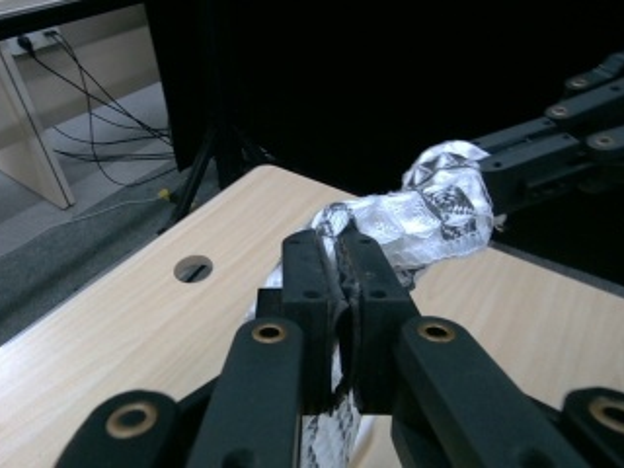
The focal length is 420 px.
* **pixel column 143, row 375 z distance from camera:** 41.6 centimetres
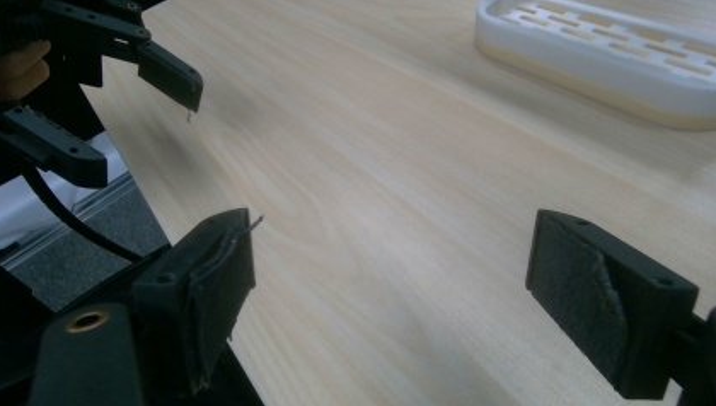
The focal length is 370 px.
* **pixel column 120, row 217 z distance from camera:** 116.2 centimetres
